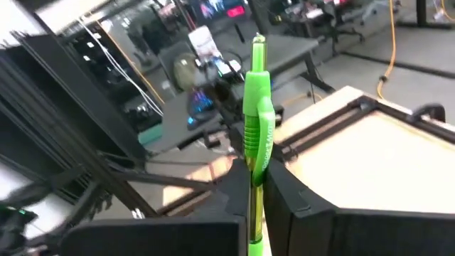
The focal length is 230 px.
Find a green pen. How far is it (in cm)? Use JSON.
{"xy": [258, 106], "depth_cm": 8.9}
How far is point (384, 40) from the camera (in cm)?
275.0
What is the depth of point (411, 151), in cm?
51.3
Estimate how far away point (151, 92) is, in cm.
336.2
